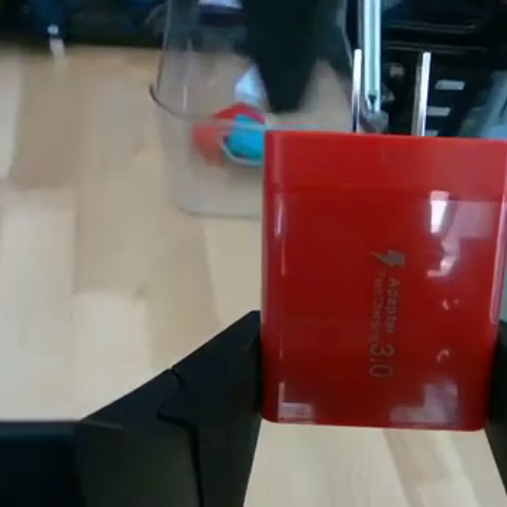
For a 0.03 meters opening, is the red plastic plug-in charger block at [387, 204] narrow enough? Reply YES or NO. NO
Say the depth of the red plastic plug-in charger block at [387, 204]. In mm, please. 84 millimeters
